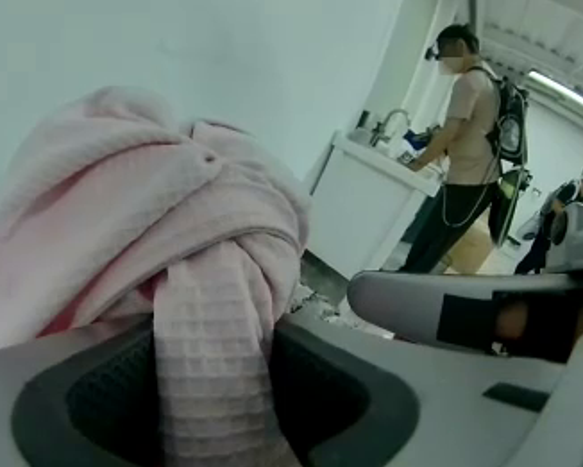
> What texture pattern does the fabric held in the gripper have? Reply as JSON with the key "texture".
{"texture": "waffle weave"}
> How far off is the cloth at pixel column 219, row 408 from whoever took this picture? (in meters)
0.088 m.
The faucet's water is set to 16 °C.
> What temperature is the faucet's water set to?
The faucet's water is set to 16 °C.
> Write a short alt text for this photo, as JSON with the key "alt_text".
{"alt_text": "A gripper holds a bunched pink cloth while someone wearing a backpack stands at a white sink in the background."}
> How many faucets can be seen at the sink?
There is one faucet at the sink.
